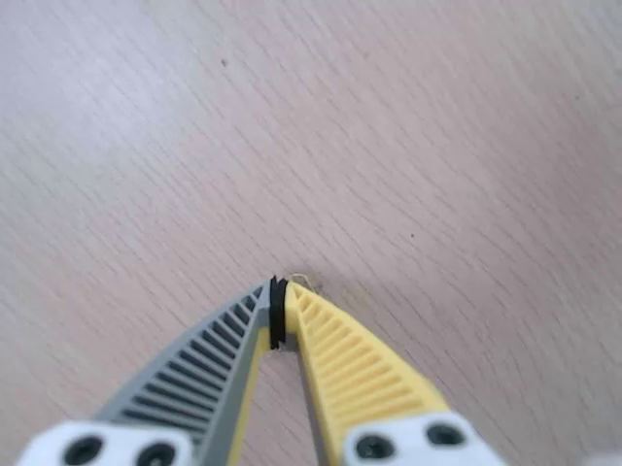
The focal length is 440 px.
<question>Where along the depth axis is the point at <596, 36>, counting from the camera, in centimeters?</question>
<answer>About 10.8 cm.</answer>
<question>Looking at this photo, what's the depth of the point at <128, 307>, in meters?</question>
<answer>Roughly 0.132 m.</answer>
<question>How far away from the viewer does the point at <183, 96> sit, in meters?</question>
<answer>I'd say 0.115 m.</answer>
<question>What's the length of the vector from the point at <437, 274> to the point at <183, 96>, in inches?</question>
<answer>roughly 3.3 in</answer>
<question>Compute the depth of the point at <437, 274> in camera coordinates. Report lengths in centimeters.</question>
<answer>Somewhere near 12.6 cm.</answer>
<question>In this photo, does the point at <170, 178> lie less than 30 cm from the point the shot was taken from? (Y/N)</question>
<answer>Y</answer>
